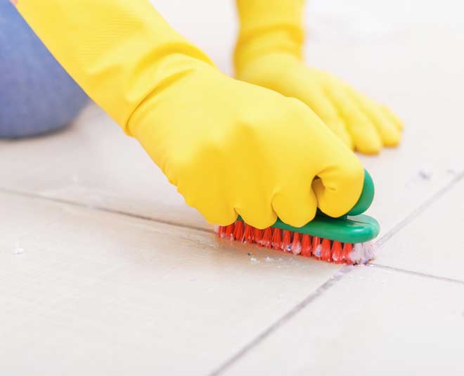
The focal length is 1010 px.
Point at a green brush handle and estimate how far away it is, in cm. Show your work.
Location: (344, 222)
Endpoints: (240, 219), (375, 219)
Span in the image = 375 - 240 = 135 px
Actual span ≈ 9.7 cm
Distance = focal length × actual span / span in the image = 1010 × 9.7 / 135 = 72.6 cm
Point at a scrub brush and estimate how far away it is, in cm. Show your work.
Location: (318, 233)
Endpoints: (220, 236), (377, 229)
Span in the image = √((377 - 220)² + (236 - 229)²) = 157 px
Actual span ≈ 11.5 cm
Distance = focal length × actual span / span in the image = 1010 × 11.5 / 157 = 74.0 cm
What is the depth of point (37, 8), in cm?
77.7
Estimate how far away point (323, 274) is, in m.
0.72
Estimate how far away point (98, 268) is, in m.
0.73
